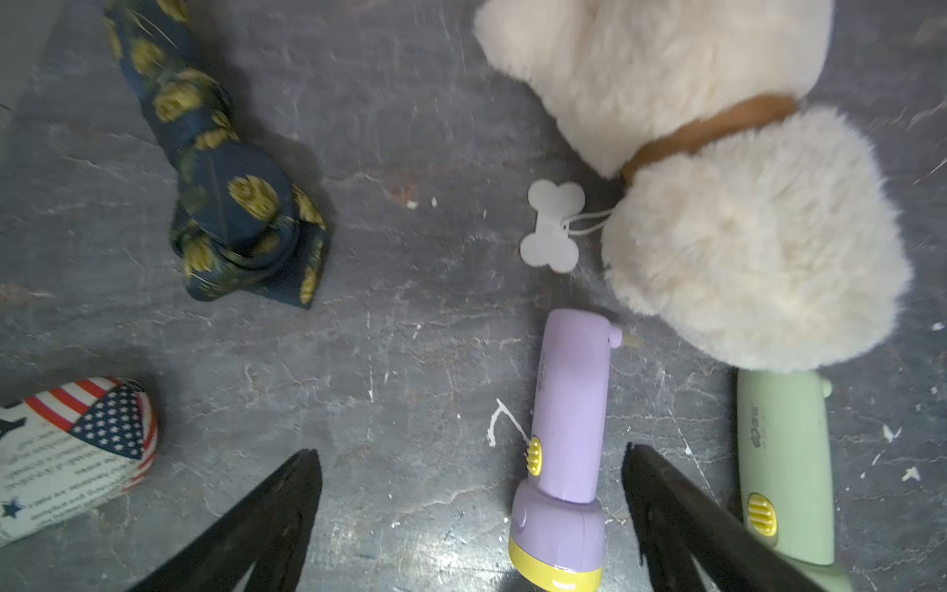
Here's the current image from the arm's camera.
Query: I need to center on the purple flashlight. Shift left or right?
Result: right
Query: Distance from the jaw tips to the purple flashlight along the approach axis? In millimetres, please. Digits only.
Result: 27
